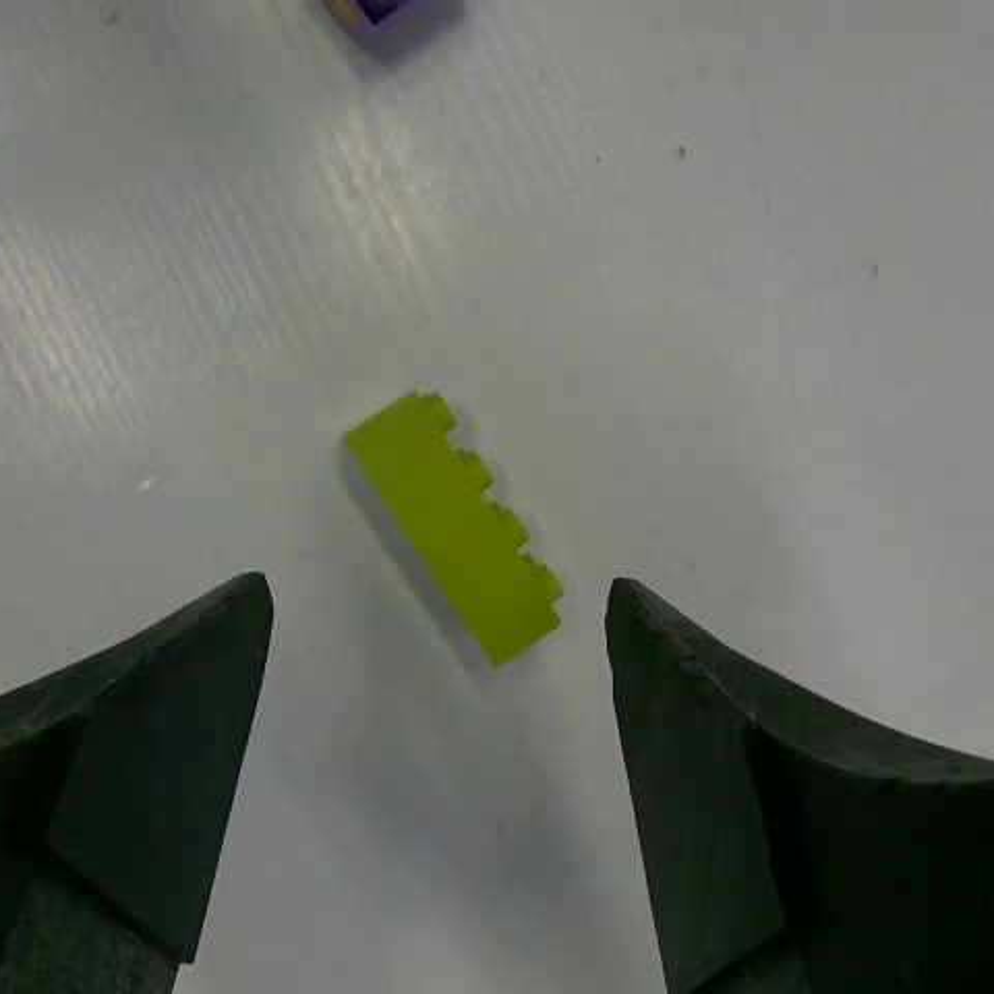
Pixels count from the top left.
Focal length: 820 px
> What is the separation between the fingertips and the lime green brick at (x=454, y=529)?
1.3 in
